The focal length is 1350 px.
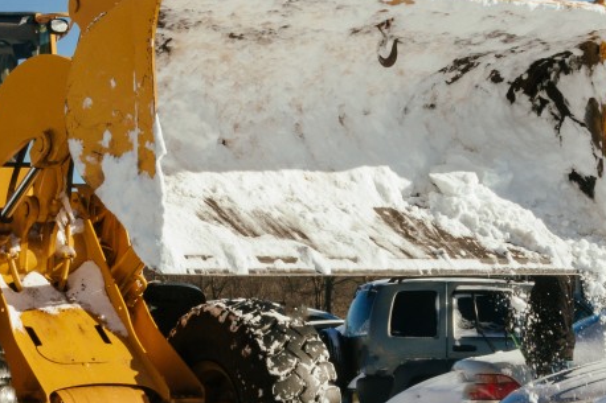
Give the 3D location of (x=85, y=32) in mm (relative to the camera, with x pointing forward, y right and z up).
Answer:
(6327, -1017, 790)

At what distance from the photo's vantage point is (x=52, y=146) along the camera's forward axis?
261 inches

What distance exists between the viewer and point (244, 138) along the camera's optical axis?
21.8ft

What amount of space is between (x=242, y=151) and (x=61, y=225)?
1.11 m

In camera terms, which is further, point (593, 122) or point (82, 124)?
point (593, 122)

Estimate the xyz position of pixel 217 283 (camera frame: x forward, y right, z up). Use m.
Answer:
(37.24, -2.36, -2.27)

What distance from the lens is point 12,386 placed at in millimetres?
6248

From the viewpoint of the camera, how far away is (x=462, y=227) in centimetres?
686

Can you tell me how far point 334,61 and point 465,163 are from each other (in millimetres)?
902

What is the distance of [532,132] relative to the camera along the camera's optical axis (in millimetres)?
7271

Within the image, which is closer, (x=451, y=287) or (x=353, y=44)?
(x=353, y=44)

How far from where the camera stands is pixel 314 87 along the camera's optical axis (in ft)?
22.6

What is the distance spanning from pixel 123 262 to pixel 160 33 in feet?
5.12

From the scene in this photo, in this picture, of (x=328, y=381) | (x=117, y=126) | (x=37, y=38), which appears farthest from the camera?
(x=37, y=38)

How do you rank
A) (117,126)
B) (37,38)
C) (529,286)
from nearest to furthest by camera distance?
(117,126) → (37,38) → (529,286)

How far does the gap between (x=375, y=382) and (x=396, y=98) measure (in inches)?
274

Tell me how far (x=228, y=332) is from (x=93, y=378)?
2.81ft

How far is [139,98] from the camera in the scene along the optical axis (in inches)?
233

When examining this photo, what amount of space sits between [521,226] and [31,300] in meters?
2.56

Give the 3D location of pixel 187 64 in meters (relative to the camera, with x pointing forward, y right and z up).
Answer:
(6.32, -0.54, 0.64)

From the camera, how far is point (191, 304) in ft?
27.0

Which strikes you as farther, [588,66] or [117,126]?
[588,66]

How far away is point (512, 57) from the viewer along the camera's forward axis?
7235 mm
